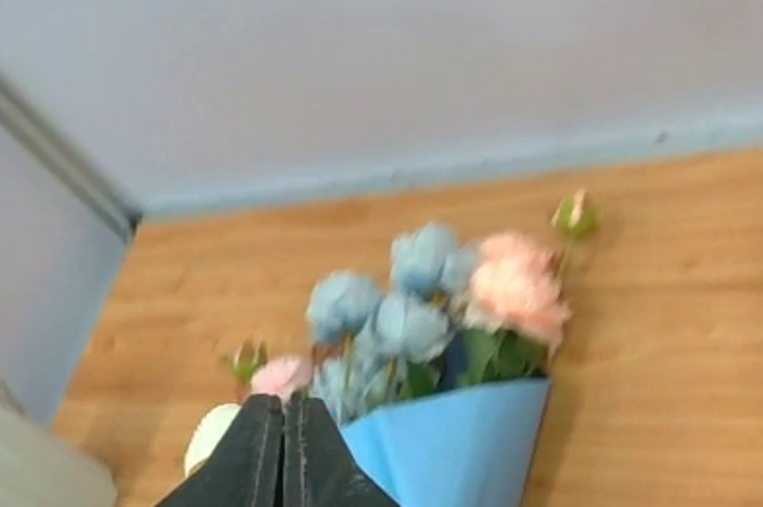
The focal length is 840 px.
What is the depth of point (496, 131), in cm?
67.2
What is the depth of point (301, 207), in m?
0.79
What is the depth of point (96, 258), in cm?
93.4
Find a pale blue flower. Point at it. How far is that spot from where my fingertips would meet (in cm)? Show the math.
Where the fingertips would meet: pixel (248, 418), depth ~ 14.9 cm
Pale blue flower: pixel (344, 297), depth ~ 54.1 cm
Ahead = object depth - fingertip depth = 54.1 - 14.9 = 39.2 cm
Right of the fingertips ~ 4.6 cm
Down from the fingertips ~ -3.1 cm
Total distance = sqrt(ahead**2 + right**2 + down**2) = sqrt(39.2**2 + 4.6**2 + (-3.1)**2) = 39.6 cm
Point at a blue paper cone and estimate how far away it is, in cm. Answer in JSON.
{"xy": [443, 447], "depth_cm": 46.9}
